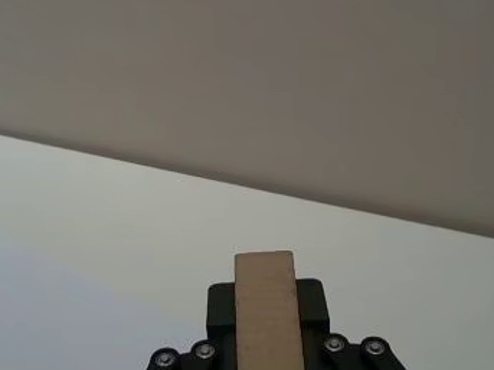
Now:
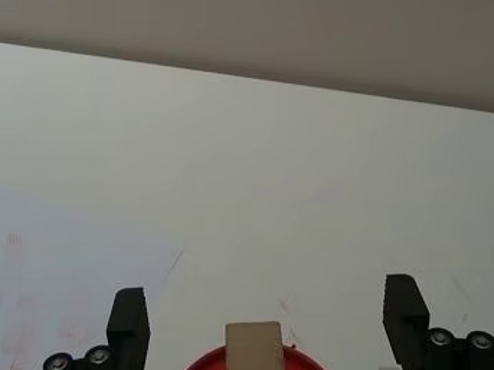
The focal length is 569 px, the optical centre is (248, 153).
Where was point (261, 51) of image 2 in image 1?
[389, 189]
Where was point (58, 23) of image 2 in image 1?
[207, 153]
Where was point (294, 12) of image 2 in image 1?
[423, 160]
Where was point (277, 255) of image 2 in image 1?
out of view
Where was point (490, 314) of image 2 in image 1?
out of view
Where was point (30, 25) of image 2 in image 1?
[183, 152]
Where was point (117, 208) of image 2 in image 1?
hidden
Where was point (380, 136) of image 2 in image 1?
out of view
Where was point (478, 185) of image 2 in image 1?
out of view
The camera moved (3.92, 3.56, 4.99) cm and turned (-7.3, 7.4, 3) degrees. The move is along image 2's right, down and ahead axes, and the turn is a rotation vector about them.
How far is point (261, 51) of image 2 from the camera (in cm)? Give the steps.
In image 1: (389, 189)
Lens distortion: small
Corrected for the turn = (389, 189) rotated by (7.3, -7.4, -3) degrees = (313, 111)
Parallax in y = 111 - 51 = 60 px
Pixels from centre = 111 - 153 = -42 px
Depth = (focal length * move down - pixels from centre * move ahead) / parallax = (569 * 3.56 - (-42) * 4.99) / 60 = (2025.64 - (-209.58)) / 60 = 2235.22 / 60 = 37.3 cm
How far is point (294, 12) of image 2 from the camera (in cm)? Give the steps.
In image 1: (423, 160)
Lens distortion: small
Corrected for the turn = (423, 160) rotated by (7.3, -7.4, -3) degrees = (344, 81)
Parallax in y = 81 - 12 = 69 px
Pixels from centre = 81 - 153 = -72 px
Depth = (focal length * move down - pixels from centre * move ahead) / parallax = (569 * 3.56 - (-72) * 4.99) / 69 = (2025.64 - (-359.28)) / 69 = 2384.92 / 69 = 34.6 cm
